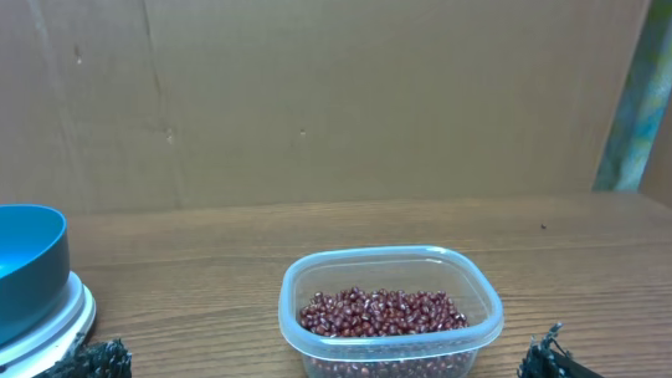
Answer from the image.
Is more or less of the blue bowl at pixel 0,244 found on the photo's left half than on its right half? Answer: More
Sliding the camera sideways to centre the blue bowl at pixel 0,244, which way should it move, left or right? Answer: Left
